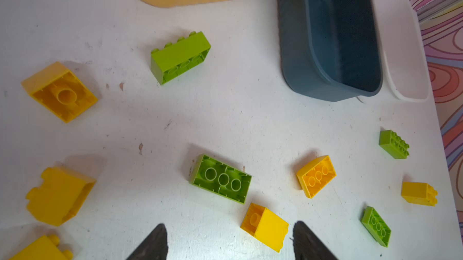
Which should be considered farther from the gripper's fingertips, the lime green lego seen at 394,145 or the green brick seen at 215,176? Format: JSON
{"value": "lime green lego"}

Given that the teal-blue container seen at 329,42 won't move, must the green brick seen at 215,176 go left or right to reach it? Format: JSON
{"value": "right"}

Would you say the green brick seen at 215,176 is closer to the viewer than the teal-blue container seen at 329,42, or farther from the viewer? Format: JSON
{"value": "closer"}

To place the lime green lego seen at 394,145 at the teal-blue container seen at 329,42, would a person move it down or up in the picture? Format: JSON
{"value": "up"}

